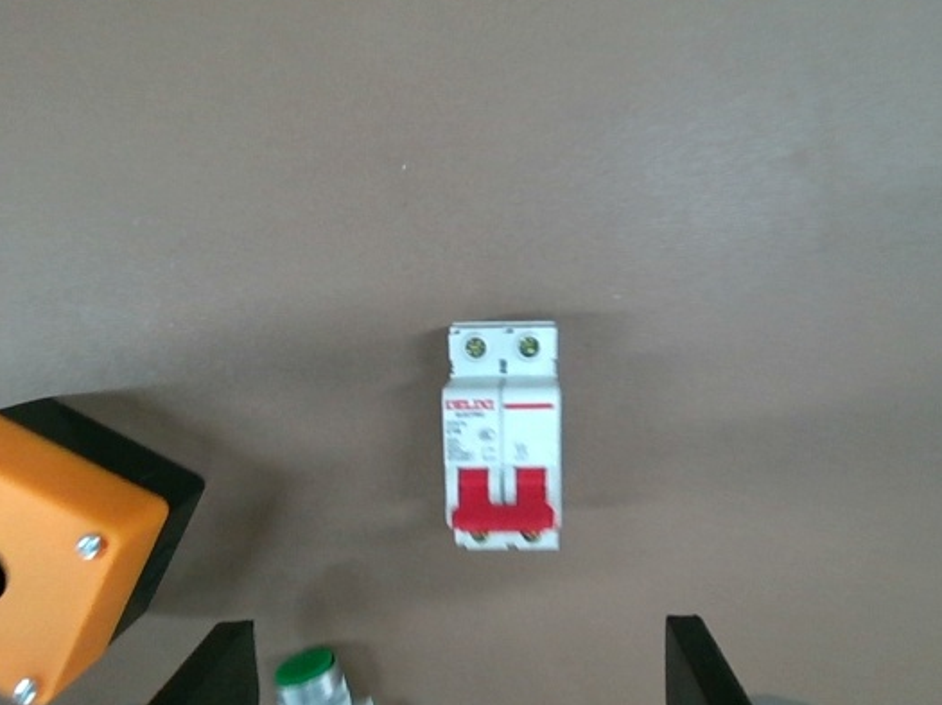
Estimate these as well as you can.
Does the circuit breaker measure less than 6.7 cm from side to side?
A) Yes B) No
A) Yes
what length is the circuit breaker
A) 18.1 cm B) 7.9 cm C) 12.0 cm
B) 7.9 cm
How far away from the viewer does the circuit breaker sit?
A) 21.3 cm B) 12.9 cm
A) 21.3 cm
